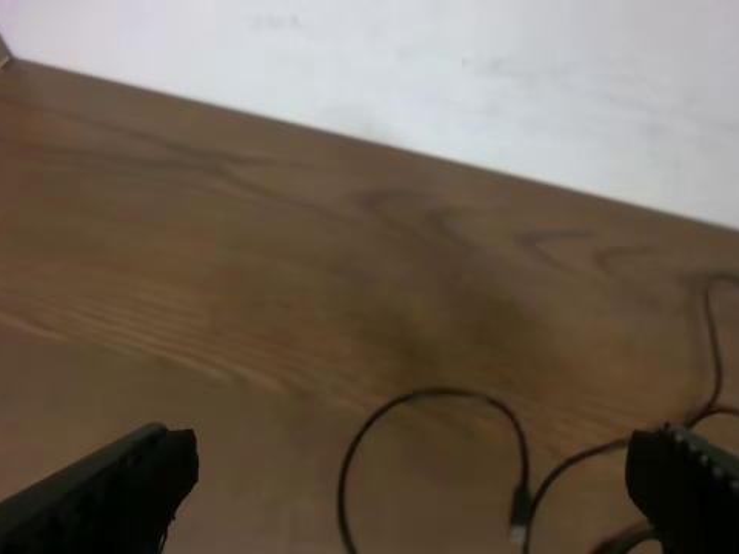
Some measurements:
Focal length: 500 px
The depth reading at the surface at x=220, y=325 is 51.5 centimeters.
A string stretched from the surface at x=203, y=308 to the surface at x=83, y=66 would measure 40.9 centimeters.
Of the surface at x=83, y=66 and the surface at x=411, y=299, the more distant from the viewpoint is the surface at x=83, y=66.
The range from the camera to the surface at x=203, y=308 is 52.4 centimeters.
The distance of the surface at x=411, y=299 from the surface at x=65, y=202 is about 40.1 centimeters.
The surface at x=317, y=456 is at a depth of 45.0 centimeters.
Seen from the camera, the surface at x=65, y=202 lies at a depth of 58.7 centimeters.
